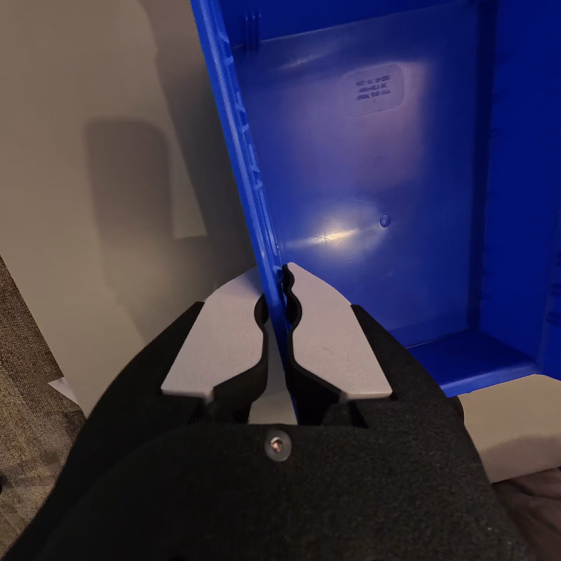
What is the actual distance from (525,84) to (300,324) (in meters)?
0.23

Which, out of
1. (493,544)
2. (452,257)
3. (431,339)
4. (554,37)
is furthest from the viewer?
(431,339)

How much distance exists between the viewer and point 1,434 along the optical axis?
102.1cm

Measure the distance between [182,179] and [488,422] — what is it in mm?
420

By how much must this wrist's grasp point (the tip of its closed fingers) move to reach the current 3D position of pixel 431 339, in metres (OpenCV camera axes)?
(0.153, 0.067, 0.091)

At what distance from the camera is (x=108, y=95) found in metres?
0.15

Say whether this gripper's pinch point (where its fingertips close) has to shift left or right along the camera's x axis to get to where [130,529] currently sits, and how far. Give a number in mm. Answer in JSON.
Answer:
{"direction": "left", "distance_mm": 24}

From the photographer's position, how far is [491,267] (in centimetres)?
20.9

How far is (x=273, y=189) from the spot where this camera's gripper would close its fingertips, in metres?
0.07

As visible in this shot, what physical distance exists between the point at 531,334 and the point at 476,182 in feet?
0.44

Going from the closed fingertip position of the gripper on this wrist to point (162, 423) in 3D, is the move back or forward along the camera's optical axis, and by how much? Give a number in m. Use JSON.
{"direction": "back", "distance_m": 0.088}

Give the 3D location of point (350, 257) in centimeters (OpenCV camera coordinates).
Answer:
(6.1, -2.0, 20.3)

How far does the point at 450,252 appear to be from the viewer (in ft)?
0.69

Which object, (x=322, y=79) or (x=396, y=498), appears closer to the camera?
(x=396, y=498)

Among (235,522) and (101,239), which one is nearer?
(235,522)

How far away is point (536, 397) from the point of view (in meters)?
0.28

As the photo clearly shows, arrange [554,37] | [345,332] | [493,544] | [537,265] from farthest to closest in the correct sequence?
1. [537,265]
2. [554,37]
3. [345,332]
4. [493,544]

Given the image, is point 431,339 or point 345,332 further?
point 431,339

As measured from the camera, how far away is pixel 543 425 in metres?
0.30

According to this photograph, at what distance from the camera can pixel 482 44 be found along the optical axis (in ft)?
0.54

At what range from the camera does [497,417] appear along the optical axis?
283mm

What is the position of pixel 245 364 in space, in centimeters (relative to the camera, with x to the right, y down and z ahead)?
(-1.0, 2.5, 7.1)

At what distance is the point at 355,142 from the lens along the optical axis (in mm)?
177

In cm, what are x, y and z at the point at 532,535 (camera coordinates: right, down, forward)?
(29.5, 29.8, 27.5)

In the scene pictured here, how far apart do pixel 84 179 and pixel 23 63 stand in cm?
6.7

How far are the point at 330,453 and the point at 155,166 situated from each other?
192mm
